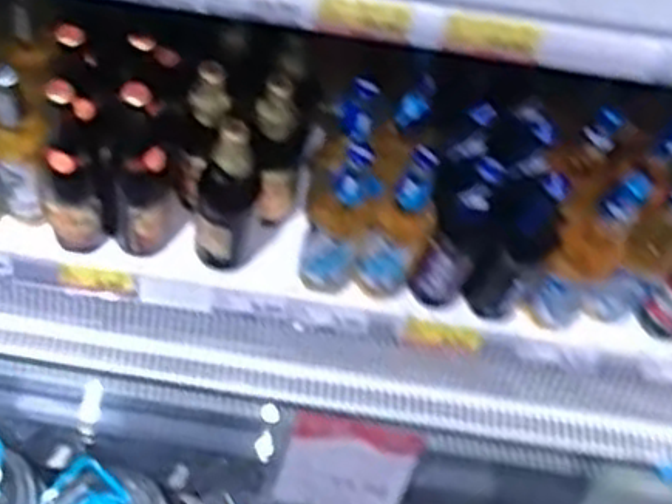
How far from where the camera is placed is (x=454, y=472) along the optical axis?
1.266 meters

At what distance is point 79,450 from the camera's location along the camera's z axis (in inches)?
52.14

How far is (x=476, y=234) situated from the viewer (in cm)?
117.1

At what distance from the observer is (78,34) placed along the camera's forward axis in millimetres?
1055

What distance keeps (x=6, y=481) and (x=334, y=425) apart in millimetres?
420

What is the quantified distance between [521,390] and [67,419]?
575 millimetres

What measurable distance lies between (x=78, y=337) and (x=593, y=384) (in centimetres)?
66.0

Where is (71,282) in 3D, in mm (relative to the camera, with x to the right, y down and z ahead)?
(-330, 38, 1256)

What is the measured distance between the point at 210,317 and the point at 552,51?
54.7 cm

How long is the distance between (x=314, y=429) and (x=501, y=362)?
0.871 ft

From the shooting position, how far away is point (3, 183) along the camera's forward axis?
1.177 m

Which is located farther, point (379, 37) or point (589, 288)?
point (589, 288)

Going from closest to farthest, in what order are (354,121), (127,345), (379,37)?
(379,37) < (354,121) < (127,345)

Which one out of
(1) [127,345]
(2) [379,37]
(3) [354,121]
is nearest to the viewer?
(2) [379,37]

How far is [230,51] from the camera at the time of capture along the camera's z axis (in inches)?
46.43

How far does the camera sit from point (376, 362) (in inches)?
51.43

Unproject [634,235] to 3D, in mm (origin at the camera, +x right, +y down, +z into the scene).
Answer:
(323, -19, 1148)

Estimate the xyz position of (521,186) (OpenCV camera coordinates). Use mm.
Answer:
(202, -73, 1141)

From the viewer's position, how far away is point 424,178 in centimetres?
107.8

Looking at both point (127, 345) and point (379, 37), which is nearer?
point (379, 37)

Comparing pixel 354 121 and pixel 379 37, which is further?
pixel 354 121

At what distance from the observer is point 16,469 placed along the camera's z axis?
4.202 ft

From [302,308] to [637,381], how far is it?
425 mm
